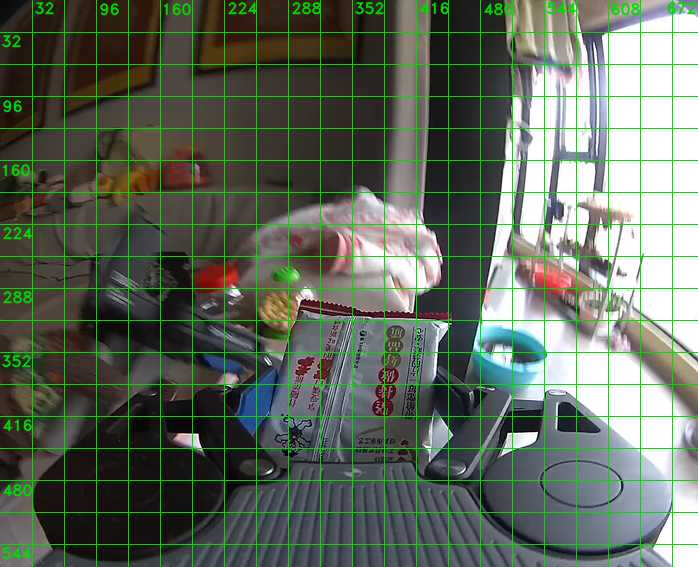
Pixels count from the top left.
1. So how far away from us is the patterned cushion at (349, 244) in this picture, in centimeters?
47.3
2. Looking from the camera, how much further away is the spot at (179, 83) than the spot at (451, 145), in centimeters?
15.9
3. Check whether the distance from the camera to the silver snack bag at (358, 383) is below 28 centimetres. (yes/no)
Yes
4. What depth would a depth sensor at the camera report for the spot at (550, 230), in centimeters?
236.9
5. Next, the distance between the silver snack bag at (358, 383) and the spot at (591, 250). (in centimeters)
227.3
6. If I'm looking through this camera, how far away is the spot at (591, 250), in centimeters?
172.6
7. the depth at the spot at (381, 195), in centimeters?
82.8
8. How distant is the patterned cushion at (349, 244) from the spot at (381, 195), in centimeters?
40.9
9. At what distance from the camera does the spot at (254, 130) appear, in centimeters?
114.3
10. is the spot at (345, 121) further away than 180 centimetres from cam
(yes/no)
No
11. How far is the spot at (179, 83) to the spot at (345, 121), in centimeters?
77.4
